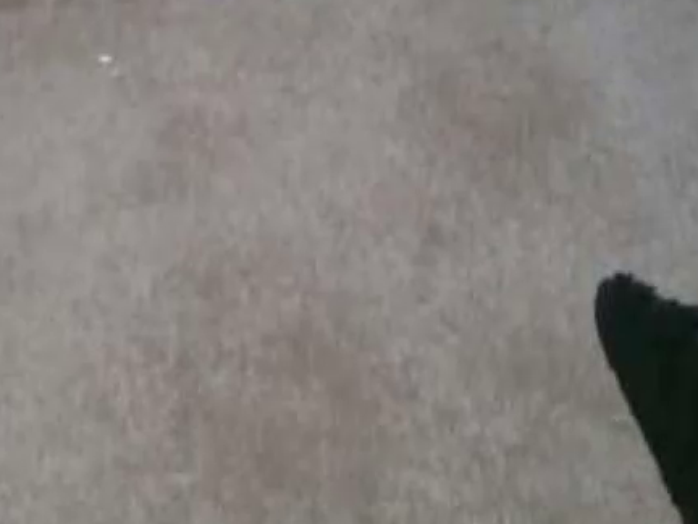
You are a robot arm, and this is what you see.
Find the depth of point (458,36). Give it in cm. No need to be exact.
58 centimeters
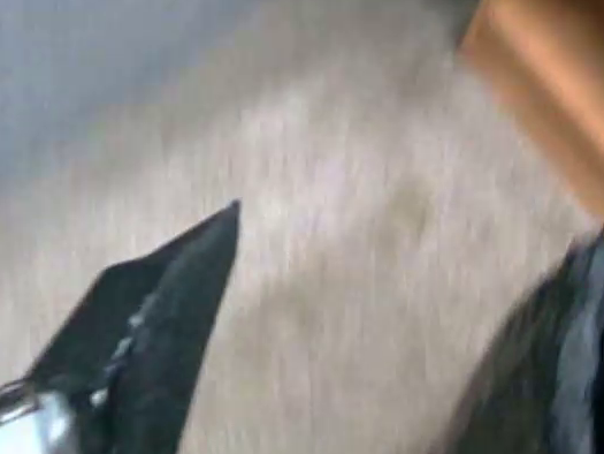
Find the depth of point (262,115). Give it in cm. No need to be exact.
61 centimeters
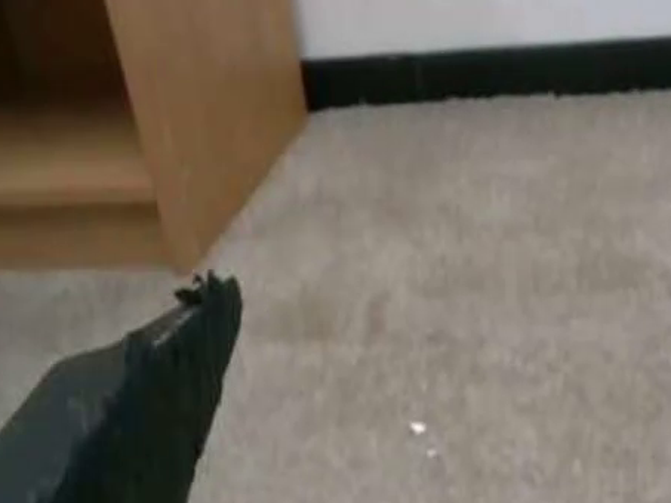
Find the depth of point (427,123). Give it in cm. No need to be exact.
87 centimeters
